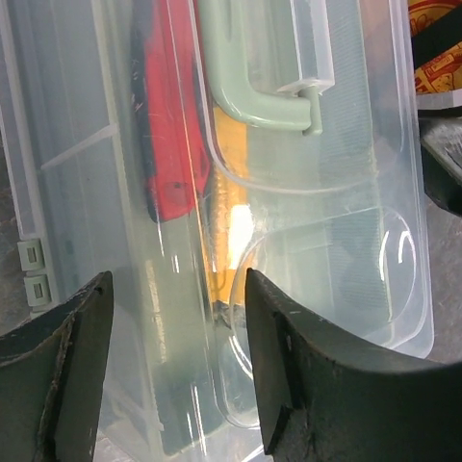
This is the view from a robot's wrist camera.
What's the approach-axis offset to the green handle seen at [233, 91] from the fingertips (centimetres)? Something like 5.3 cm.
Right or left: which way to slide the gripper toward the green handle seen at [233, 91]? Looks like right.
